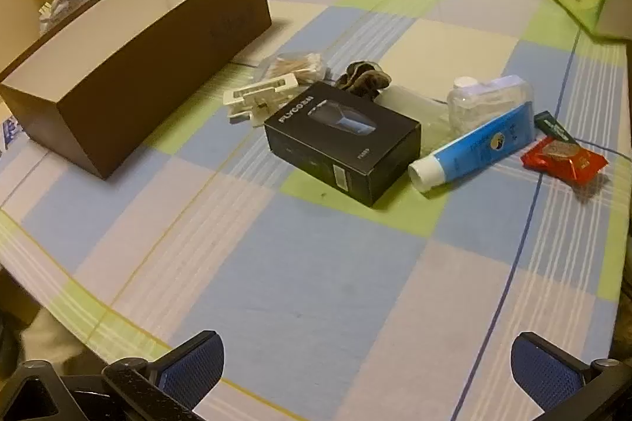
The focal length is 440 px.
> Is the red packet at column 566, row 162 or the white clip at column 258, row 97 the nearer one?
The red packet
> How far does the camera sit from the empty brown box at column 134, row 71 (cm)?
42.3 cm
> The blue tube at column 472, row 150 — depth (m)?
0.384 m
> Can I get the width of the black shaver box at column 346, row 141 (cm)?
9.3 cm
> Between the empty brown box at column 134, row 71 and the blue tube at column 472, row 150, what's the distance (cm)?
37.2 cm
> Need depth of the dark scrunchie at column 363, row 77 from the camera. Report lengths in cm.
42.4 cm
